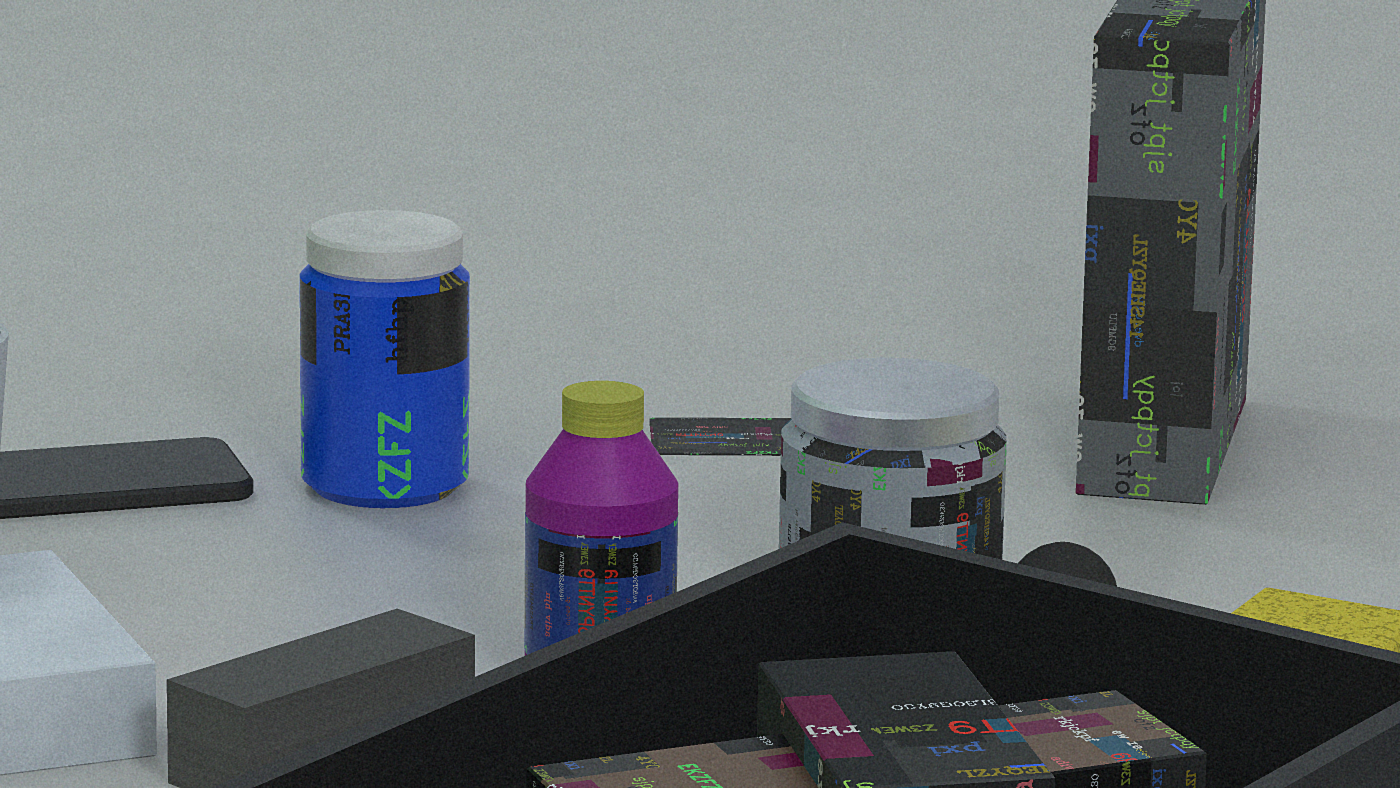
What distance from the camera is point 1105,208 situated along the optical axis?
2037mm

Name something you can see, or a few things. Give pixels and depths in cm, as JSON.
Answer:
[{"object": "card", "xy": [717, 436], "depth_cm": 214.4}, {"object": "block", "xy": [306, 693], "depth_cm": 171.5}]

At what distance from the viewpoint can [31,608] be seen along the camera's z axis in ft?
5.903

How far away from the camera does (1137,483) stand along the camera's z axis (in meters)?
2.066

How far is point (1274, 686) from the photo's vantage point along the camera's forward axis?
66.15 inches

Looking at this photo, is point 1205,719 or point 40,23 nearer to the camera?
point 1205,719

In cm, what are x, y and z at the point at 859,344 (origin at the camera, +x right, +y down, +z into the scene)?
(7.4, -2.3, 229.2)

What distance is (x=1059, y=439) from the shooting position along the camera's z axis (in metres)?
2.151

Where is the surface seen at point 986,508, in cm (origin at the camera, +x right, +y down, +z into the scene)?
(10.8, 4.3, 186.8)

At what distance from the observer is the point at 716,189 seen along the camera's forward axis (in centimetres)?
257.4

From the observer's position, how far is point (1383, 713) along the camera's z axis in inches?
63.06

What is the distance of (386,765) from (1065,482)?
1.909 feet

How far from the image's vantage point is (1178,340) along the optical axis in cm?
204.6

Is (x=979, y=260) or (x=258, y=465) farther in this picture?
(x=979, y=260)

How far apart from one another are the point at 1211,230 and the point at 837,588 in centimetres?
33.2

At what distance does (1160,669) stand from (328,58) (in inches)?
49.10

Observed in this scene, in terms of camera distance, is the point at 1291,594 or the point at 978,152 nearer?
the point at 1291,594

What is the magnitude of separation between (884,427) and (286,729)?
0.891 ft
